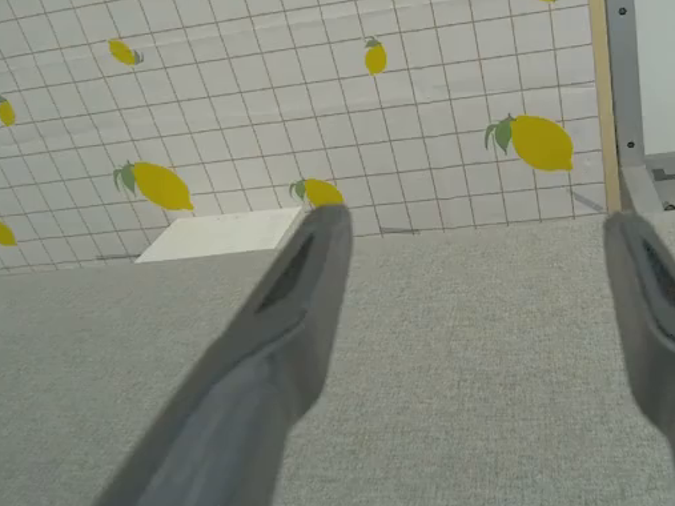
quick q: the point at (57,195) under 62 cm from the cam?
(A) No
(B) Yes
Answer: (A)
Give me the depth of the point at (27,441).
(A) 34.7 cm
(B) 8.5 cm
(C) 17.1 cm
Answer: (A)
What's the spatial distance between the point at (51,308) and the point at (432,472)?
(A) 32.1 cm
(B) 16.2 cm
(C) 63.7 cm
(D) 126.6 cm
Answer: (A)
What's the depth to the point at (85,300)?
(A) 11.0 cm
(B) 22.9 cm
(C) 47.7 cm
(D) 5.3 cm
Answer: (C)
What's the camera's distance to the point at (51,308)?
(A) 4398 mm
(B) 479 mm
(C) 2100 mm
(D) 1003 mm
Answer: (B)
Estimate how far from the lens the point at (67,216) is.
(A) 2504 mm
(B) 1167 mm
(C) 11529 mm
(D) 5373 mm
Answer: (B)
